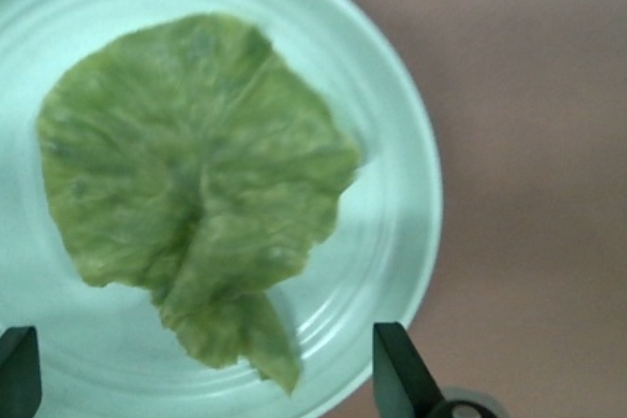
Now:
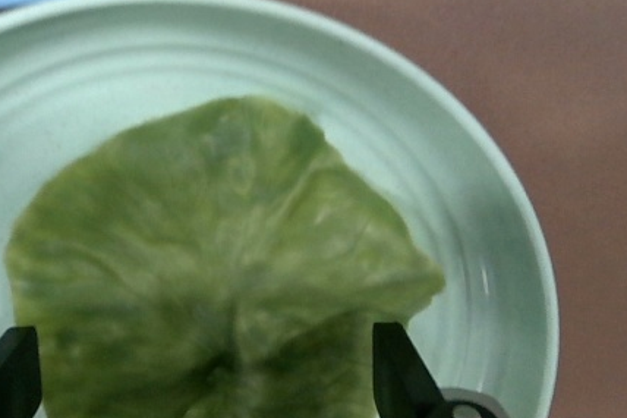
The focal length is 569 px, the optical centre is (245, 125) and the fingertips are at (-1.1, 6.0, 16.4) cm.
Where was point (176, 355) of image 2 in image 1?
[157, 202]
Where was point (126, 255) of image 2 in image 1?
[123, 130]
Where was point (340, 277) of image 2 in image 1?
[279, 147]
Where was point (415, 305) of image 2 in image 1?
[339, 176]
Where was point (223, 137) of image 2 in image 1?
[195, 42]
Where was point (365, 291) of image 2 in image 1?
[298, 158]
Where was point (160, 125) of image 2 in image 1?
[149, 32]
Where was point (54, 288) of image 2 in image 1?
[71, 150]
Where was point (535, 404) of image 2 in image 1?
[425, 249]
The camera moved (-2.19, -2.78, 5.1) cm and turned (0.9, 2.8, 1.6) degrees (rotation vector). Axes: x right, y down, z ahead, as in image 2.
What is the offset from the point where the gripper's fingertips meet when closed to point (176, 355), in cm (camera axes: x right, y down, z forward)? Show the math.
Same point in image 1: (157, 202)
Lens distortion: small
Corrected for the turn = (157, 202) rotated by (-0.9, -2.8, -1.6) degrees = (130, 215)
Parallax in y = 215 − 355 = -140 px
Pixels from centre = 215 − 125 = 90 px
Depth = (focal length × move down − pixels from centre × move ahead) ÷ parallax = (569 × (-2.78) − 90 × 5.1) ÷ (-140) = (-1581.82 − 459) ÷ (-140) = -2040.82 ÷ (-140) = 14.6 cm
Right of the camera = (x − centre x) × depth ÷ focal length = (176 − 245) × 14.6 ÷ 569 = -1.8 cm
Down from the camera = (y − centre y) × depth ÷ focal length = (355 − 125) × 14.6 ÷ 569 = 5.9 cm
From the fingertips = (right, down, depth) − fingertips = (-1.8, 5.9, 14.6) − (-1.1, 6.0, 16.4) = (-0.7, -0.1, -1.8) cm
Between the fingers? yes
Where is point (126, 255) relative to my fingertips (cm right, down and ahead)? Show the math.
Same point in image 1: (123, 130)
Lens distortion: small
Corrected for the turn = (123, 130) rotated by (-0.9, -2.8, -1.6) degrees = (94, 143)
Parallax in y = 143 − 255 = -112 px
Pixels from centre = 143 − 125 = 18 px
Depth = (focal length × move down − pixels from centre × move ahead) ÷ parallax = (569 × (-2.78) − 18 × 5.1) ÷ (-112) = (-1581.82 − 91.8) ÷ (-112) = -1673.62 ÷ (-112) = 14.9 cm
Right of the camera = (x − centre x) × depth ÷ focal length = (126 − 245) × 14.9 ÷ 569 = -3.1 cm
Down from the camera = (y − centre y) × depth ÷ focal length = (255 − 125) × 14.9 ÷ 569 = 3.4 cm
From the fingertips = (right, down, depth) − fingertips = (-3.1, 3.4, 14.9) − (-1.1, 6.0, 16.4) = (-2.0, -2.6, -1.5) cm
Between the fingers? no
